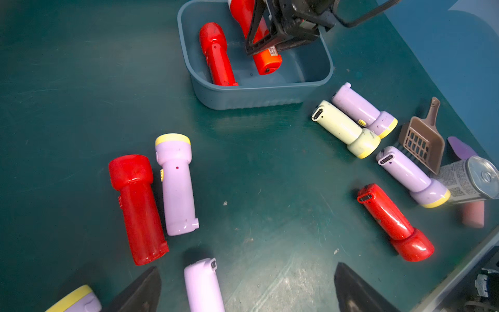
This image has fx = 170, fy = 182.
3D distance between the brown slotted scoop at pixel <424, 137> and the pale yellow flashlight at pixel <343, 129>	21.3cm
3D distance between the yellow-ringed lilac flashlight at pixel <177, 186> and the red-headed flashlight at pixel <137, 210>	4.7cm
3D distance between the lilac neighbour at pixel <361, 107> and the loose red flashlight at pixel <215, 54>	27.7cm
